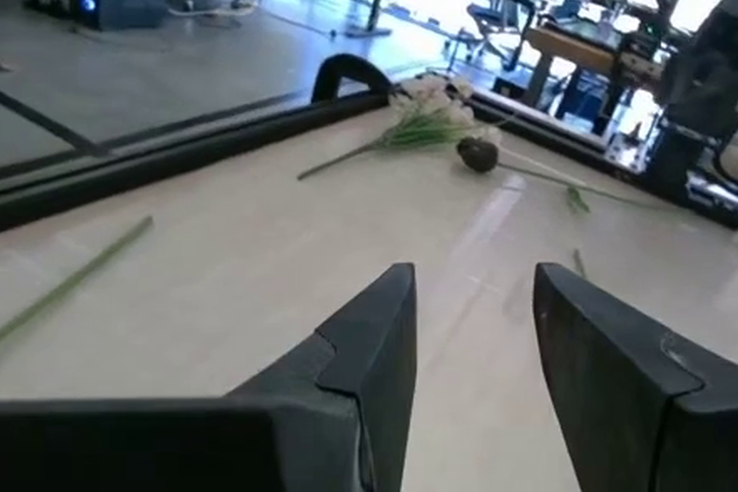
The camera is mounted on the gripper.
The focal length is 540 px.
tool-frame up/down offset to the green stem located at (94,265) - down by 9.9 centimetres
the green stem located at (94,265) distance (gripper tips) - 31.1 centimetres
